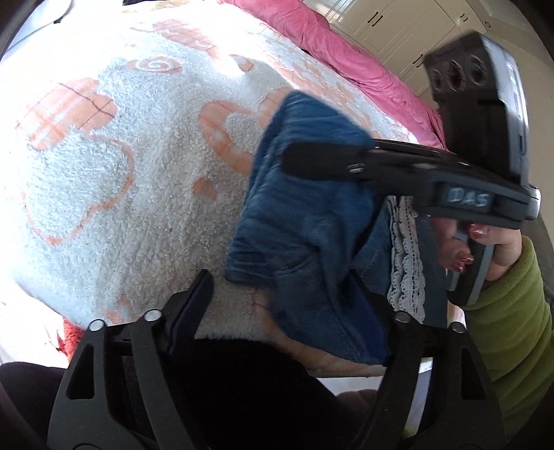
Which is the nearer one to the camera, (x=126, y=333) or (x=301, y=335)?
(x=126, y=333)

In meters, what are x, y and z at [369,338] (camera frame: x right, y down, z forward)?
(0.040, 0.052, 0.077)

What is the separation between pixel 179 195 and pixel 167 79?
0.150m

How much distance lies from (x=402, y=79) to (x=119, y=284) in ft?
10.566

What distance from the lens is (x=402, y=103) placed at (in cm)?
73.2

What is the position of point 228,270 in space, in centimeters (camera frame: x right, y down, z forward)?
(-2.6, 2.7, 11.3)

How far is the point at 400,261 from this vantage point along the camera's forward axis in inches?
7.23

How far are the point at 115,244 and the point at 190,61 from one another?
249 mm

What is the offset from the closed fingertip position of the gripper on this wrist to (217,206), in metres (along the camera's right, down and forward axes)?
(-0.038, -0.044, 0.002)

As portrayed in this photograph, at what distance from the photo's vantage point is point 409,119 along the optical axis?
2.402 feet

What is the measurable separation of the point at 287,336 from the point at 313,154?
0.355 feet

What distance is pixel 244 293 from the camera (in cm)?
11.8

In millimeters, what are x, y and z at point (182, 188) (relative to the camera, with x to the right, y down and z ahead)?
(-60, -20, 125)

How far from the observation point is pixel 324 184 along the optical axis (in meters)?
0.105

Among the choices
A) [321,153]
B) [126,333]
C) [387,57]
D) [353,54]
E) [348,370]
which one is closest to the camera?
[126,333]

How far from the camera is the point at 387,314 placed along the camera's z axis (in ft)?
0.240

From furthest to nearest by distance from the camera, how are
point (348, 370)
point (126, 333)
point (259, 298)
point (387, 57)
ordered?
1. point (387, 57)
2. point (348, 370)
3. point (259, 298)
4. point (126, 333)

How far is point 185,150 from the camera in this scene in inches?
5.38

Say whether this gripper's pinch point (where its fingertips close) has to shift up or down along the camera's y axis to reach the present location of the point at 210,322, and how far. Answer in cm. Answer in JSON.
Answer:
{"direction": "down", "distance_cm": 2.0}

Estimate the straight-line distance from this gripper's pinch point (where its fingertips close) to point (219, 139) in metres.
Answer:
0.114

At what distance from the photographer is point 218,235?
0.410 ft

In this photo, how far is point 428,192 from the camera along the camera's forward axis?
70mm

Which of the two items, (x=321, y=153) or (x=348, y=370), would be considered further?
(x=348, y=370)

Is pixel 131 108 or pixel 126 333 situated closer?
pixel 126 333

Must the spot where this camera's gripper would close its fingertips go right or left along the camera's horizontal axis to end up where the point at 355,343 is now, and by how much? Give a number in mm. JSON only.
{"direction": "right", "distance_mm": 45}

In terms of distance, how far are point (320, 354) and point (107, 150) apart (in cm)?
21.3

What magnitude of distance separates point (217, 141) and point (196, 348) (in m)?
0.145
